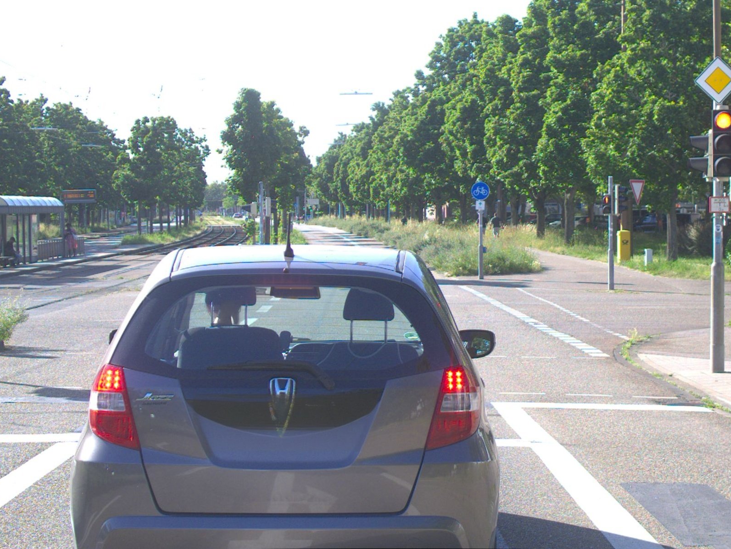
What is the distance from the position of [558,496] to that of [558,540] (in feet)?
4.64

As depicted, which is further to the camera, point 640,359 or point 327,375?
point 640,359

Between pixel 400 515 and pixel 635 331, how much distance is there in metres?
22.1

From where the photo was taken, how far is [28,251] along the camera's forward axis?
65.4 metres

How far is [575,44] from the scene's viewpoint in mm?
67013

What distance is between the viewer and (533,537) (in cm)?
839

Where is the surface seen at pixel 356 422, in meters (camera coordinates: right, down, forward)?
(-0.03, 0.55, 5.88)

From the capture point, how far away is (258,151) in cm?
5652

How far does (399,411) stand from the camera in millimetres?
5712

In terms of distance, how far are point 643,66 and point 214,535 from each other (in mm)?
51450

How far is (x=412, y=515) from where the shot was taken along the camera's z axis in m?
5.73

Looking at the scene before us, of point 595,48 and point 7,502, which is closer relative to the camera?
point 7,502

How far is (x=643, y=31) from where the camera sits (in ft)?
182

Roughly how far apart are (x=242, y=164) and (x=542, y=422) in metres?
54.5

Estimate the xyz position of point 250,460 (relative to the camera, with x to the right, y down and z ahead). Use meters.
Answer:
(-0.42, 0.68, 5.77)

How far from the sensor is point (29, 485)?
9950mm

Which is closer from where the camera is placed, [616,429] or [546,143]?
[616,429]

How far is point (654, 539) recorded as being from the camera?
8342mm

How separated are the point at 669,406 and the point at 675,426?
2.18 metres

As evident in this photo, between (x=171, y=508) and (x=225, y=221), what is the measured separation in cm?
4196

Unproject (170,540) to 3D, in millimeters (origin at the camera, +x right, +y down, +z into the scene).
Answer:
(-712, 963, 5733)

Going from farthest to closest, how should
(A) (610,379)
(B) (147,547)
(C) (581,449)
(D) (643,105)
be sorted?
1. (D) (643,105)
2. (A) (610,379)
3. (C) (581,449)
4. (B) (147,547)

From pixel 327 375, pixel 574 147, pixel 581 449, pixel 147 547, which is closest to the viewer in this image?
pixel 147 547
